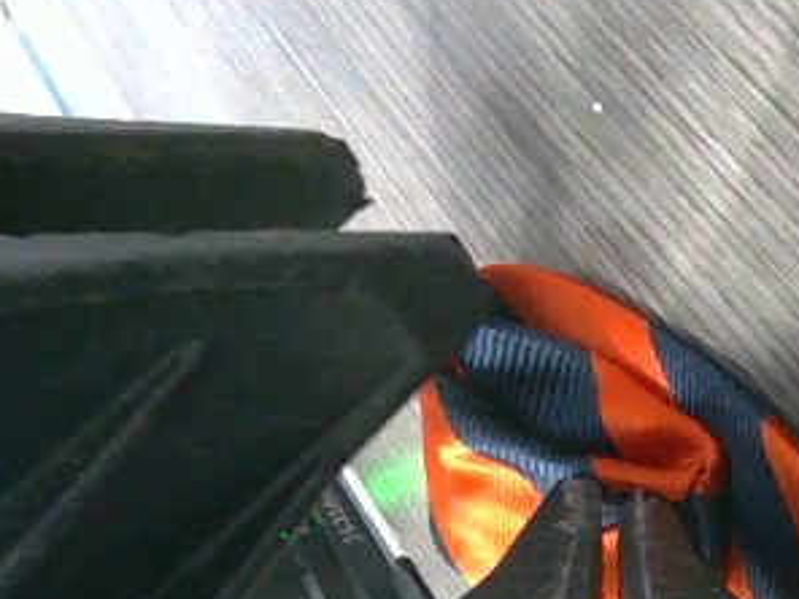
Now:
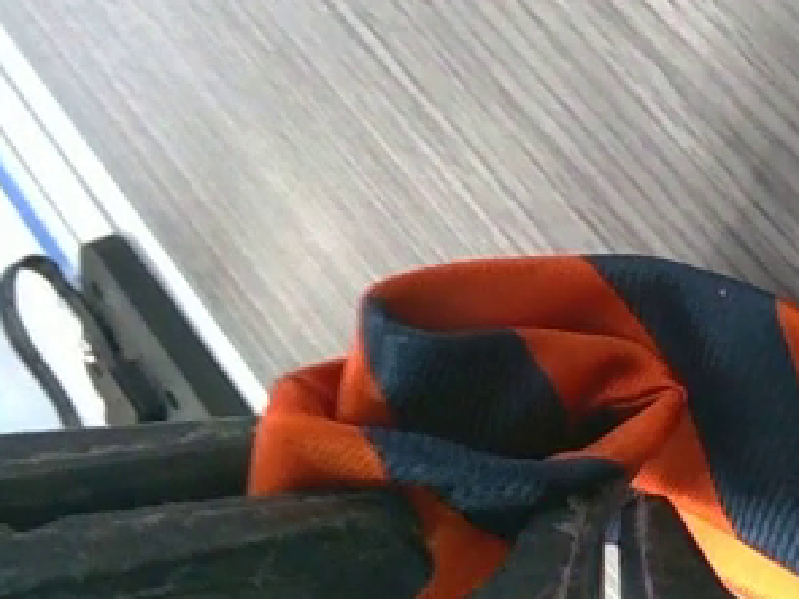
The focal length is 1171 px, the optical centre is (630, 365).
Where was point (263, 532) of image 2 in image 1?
moved
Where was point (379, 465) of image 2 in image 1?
moved
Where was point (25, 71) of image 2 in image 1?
hidden
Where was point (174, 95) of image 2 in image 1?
hidden
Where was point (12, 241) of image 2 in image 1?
hidden
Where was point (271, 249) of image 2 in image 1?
hidden
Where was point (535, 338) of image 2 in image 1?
moved
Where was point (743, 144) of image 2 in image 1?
[493, 102]
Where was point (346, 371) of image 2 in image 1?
moved
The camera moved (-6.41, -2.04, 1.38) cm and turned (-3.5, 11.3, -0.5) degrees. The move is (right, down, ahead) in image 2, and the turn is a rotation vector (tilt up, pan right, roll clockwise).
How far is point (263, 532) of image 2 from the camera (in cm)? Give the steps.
Match in image 1: it moved, so can't triangulate
Depth ≈ 11.3 cm
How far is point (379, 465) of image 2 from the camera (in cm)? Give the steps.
Match in image 1: it moved, so can't triangulate
Depth ≈ 12.2 cm
